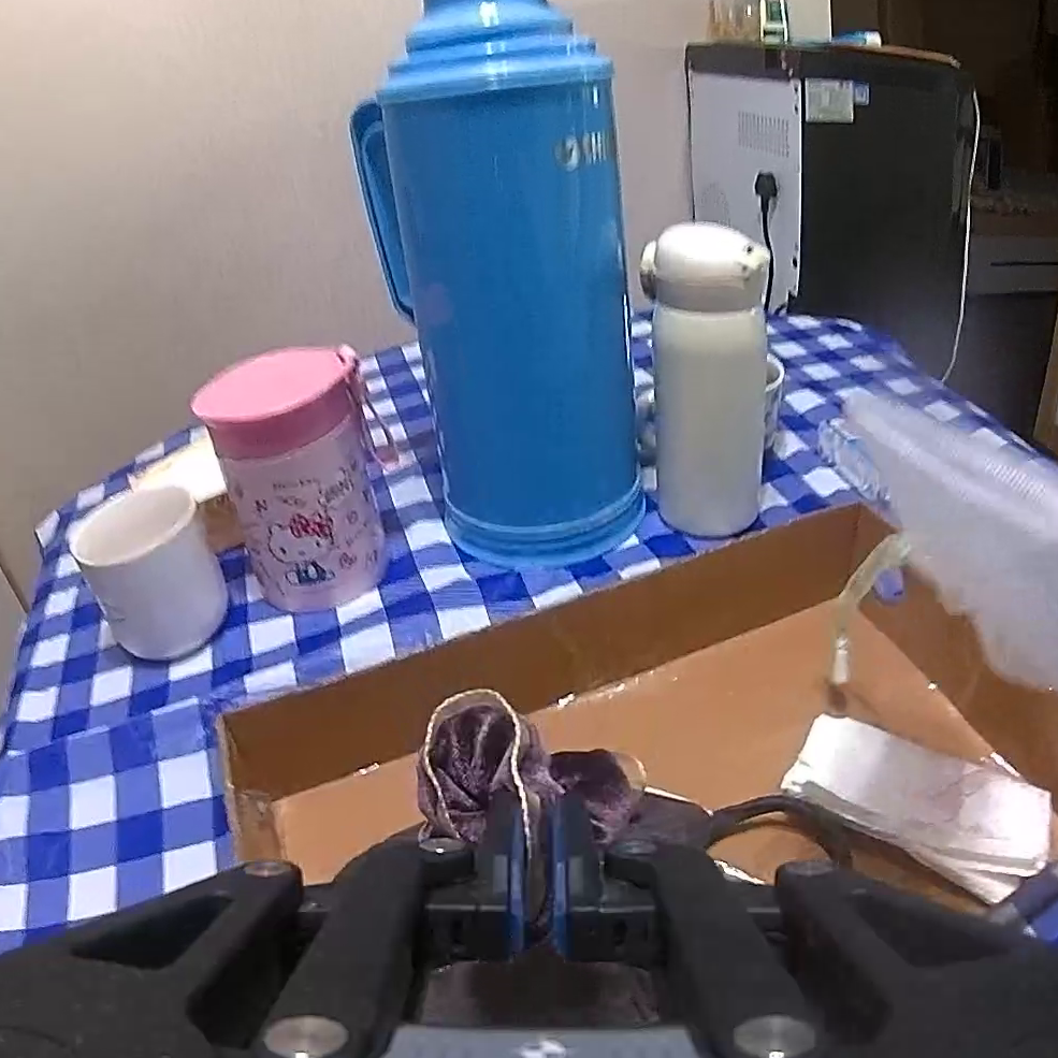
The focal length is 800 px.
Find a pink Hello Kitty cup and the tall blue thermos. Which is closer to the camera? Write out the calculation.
Pink Hello Kitty cup: pixel (302, 470), depth ≈ 41.9 cm
Tall blue thermos: pixel (511, 256), depth ≈ 37.5 cm
Compare the depths: 37.5 < 41.9
Answer: tall blue thermos
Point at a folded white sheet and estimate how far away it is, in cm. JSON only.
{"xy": [930, 803], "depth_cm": 30.4}
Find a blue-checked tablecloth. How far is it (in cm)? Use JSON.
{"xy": [114, 793], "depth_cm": 37.1}
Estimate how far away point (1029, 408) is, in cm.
214.2
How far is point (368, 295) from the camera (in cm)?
108.0
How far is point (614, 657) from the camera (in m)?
0.392
